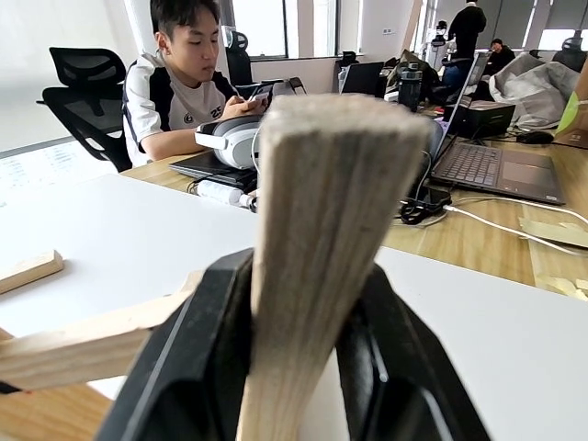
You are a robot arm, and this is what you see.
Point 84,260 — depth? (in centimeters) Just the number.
41.0
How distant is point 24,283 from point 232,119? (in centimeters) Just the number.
47.0
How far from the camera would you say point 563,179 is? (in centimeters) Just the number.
61.2
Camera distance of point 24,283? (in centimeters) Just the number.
36.3
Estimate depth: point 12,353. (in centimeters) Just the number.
12.3
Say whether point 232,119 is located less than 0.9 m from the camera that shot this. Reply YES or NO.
YES.
